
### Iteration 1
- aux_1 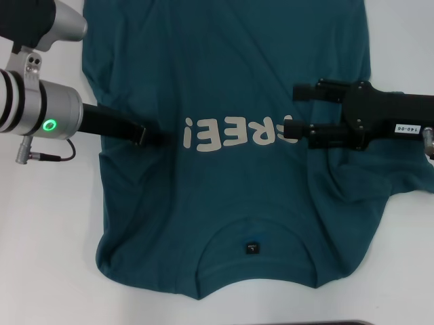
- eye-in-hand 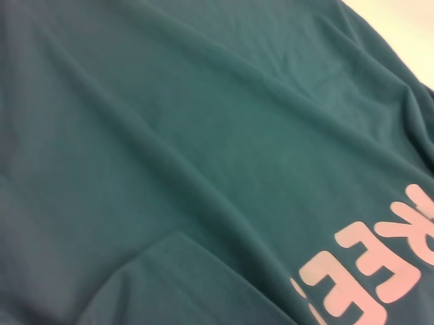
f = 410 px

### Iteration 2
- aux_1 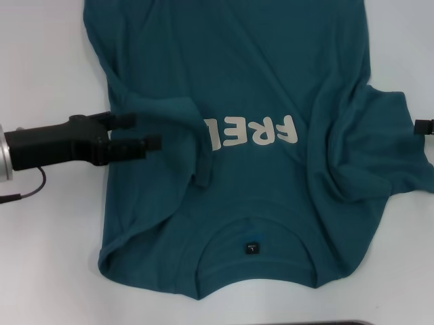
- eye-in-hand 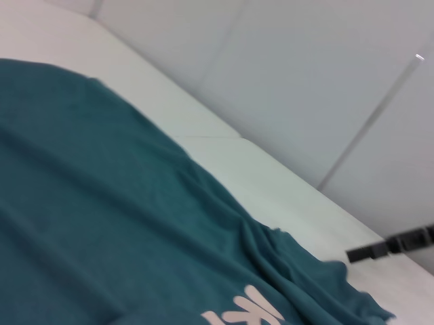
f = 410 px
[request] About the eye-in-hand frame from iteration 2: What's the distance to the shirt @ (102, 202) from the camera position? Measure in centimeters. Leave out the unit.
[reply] 41.3
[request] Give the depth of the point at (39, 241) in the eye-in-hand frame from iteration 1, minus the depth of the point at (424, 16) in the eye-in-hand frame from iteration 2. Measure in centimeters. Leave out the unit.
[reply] -55.0
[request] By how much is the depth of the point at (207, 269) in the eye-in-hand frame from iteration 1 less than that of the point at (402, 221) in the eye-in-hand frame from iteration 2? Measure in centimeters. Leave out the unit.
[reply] 57.8
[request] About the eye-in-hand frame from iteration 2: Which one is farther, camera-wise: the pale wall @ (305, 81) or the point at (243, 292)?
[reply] pale wall @ (305, 81)
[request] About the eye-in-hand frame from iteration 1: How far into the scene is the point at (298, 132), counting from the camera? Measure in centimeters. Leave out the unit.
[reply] 32.8
